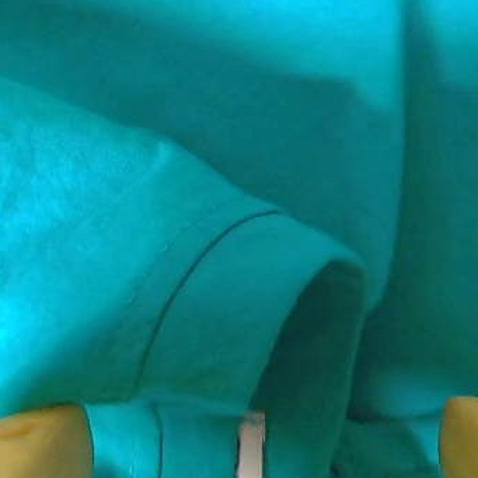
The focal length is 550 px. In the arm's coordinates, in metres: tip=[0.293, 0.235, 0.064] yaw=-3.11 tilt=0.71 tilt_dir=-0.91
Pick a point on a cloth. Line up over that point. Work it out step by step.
Cloth: at (175, 157)
Going straight down, the gripper lands at: (301, 406)
Offset right in the image ≈ -0.021 m
Offset up in the image ≈ 0.051 m
Image right, in the arm's axes = (cos(yaw), sin(yaw)) = (cos(-3.11), sin(-3.11)) = (-1.000, -0.032)
Image up, in the arm's axes = (-sin(yaw), cos(yaw)) = (0.032, -1.000)
Move = offset right × image right + offset up × image up = -0.021 × (-1.000, -0.032) + 0.051 × (0.032, -1.000) = (0.023, -0.050) m
Target = tip + move = (0.293, 0.235) + (0.023, -0.050) = (0.316, 0.185) m
Length of the move = √(0.023² + (-0.050)²) = 0.055 m
Already lined up (within 0.02 m)? 0.055 ≥ 0.02, so no
